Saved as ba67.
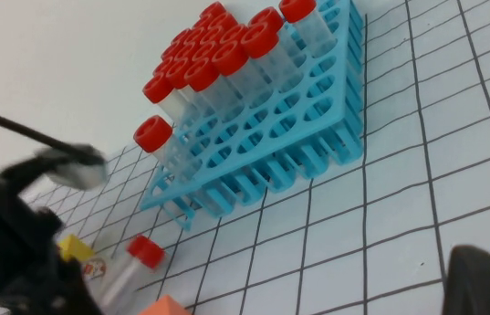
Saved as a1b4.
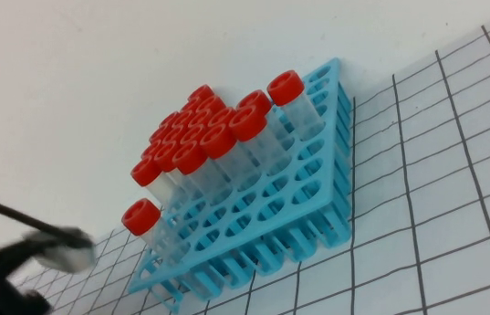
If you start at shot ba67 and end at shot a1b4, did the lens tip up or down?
Up

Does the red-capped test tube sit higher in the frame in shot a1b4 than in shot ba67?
No

